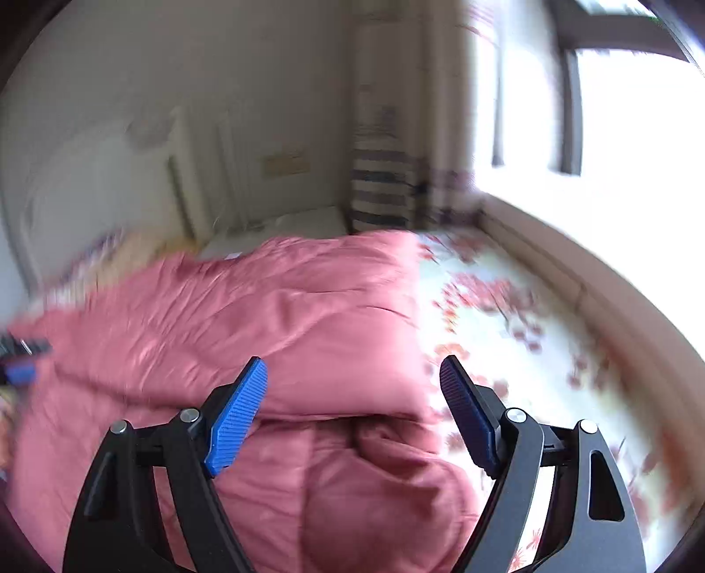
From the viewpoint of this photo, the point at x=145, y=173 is 0.825 metres away.
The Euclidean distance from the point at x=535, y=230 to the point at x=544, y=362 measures 0.173 metres.
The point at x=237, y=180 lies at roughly 0.957 metres from the camera.
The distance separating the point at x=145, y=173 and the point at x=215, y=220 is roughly 0.413 metres.
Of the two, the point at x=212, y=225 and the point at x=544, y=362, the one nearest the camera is the point at x=544, y=362.
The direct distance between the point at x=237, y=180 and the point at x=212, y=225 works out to 0.222 metres.
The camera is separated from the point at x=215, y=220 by 1.021 metres.
